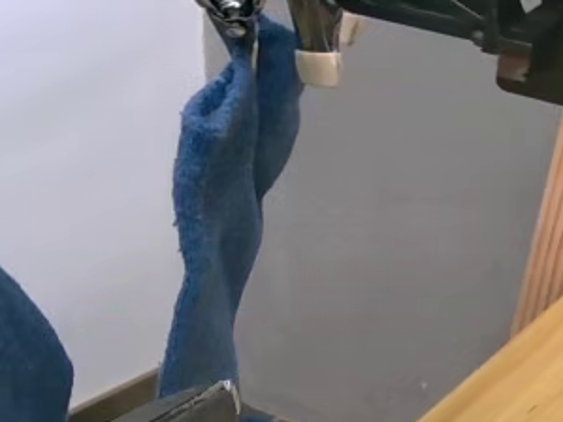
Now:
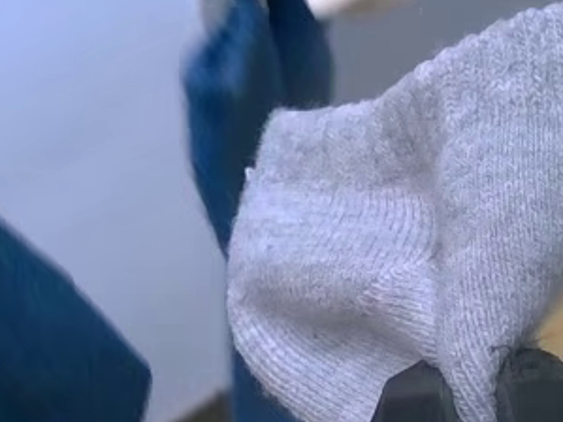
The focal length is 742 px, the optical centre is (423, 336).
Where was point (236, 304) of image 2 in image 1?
moved
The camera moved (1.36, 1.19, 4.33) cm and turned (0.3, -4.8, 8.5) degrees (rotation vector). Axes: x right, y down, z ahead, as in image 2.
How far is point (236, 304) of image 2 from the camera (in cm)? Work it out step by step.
Same point in image 1: it moved, so can't triangulate
Depth ~ 12.8 cm
